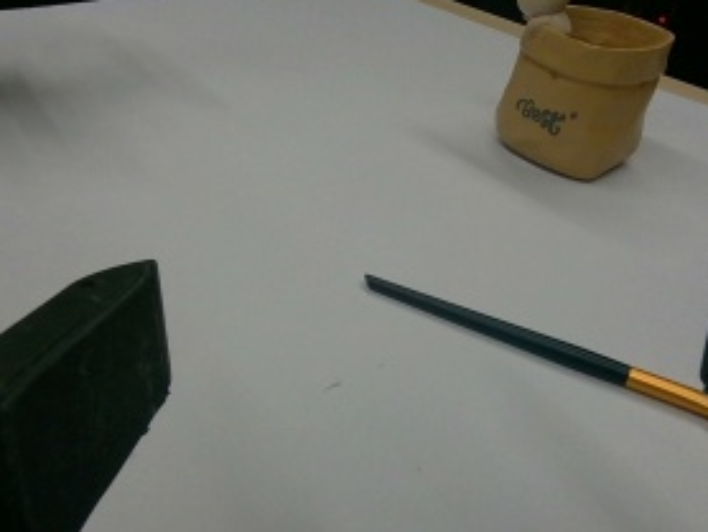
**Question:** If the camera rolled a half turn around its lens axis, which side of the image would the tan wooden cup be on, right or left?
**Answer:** Left

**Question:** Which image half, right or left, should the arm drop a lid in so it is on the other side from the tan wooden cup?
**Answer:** Left

